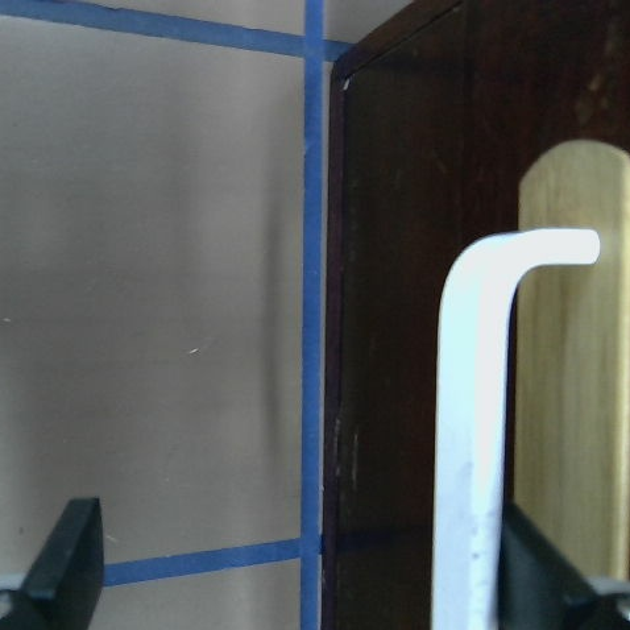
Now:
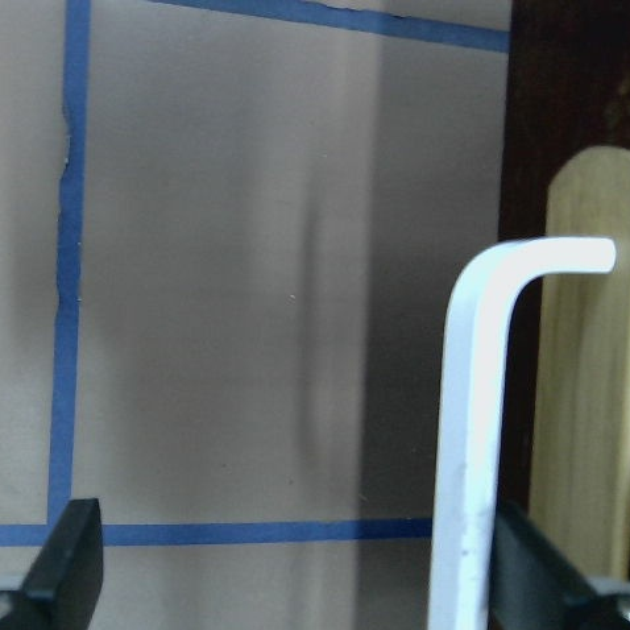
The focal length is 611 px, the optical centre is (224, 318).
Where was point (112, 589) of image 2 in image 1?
out of view
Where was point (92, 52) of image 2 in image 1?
out of view
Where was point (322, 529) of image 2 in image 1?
hidden
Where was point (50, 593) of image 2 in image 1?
on the gripper
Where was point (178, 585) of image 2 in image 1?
out of view
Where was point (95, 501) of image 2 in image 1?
on the gripper
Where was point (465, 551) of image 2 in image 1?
moved
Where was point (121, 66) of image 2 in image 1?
out of view
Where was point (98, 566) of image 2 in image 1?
on the gripper
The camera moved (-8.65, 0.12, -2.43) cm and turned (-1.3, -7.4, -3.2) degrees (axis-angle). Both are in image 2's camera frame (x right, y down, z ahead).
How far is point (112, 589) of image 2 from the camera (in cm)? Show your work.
Match in image 1: out of view, so can't triangulate
Estimated depth ≈ 27.4 cm
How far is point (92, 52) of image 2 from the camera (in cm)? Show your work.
Match in image 1: out of view, so can't triangulate
Estimated depth ≈ 25.7 cm
